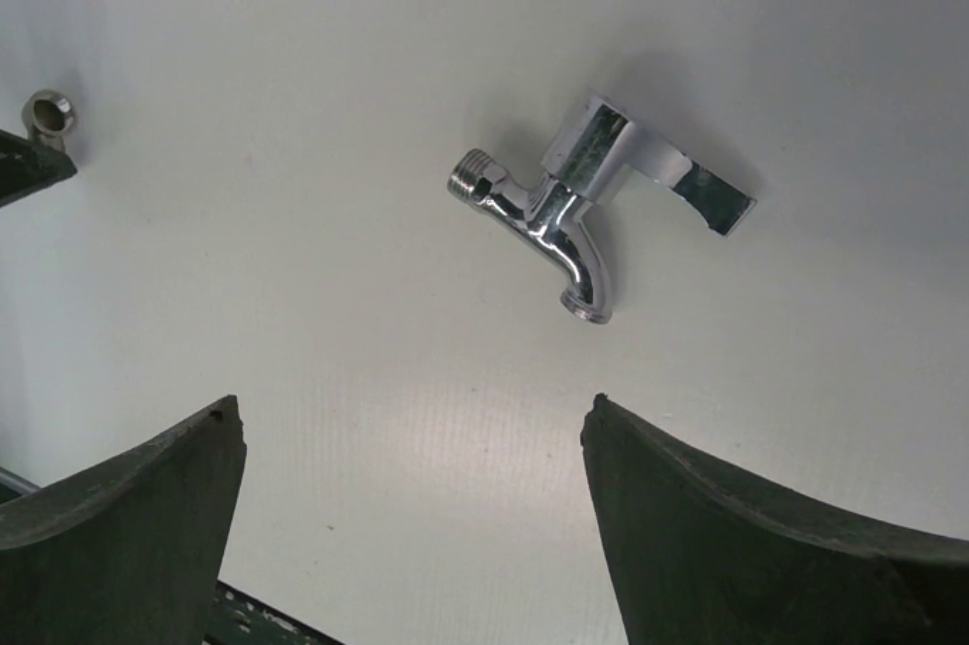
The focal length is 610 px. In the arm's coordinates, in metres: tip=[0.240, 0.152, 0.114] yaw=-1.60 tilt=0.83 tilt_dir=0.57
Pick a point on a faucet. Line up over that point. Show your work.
Faucet: at (605, 145)
Spot straight below the gripper: (560, 329)
Error right in the image ~ 0.018 m
Error up in the image ~ 0.067 m
Image right, in the arm's axes = (cos(yaw), sin(yaw)) = (cos(-1.60), sin(-1.60)) = (-0.029, -1.000)
Image up, in the arm's axes = (-sin(yaw), cos(yaw)) = (1.000, -0.029)
Move = error right * image right + error up * image up = 0.018 * (-0.029, -1.000) + 0.067 * (1.000, -0.029) = (0.066, -0.020) m
Goal = tip + move = (0.240, 0.152) + (0.066, -0.020) = (0.306, 0.132) m
Length of the move = sqrt(0.066**2 + (-0.020)**2) = 0.069 m
Lined up already (within 0.02 m)? 0.069 >= 0.02, so no
